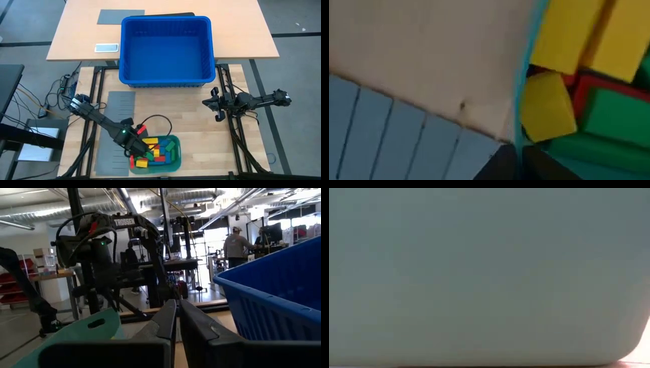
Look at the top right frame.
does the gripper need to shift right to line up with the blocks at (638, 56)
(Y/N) Y
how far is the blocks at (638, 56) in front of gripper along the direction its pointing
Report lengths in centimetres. 10.1 centimetres or so.
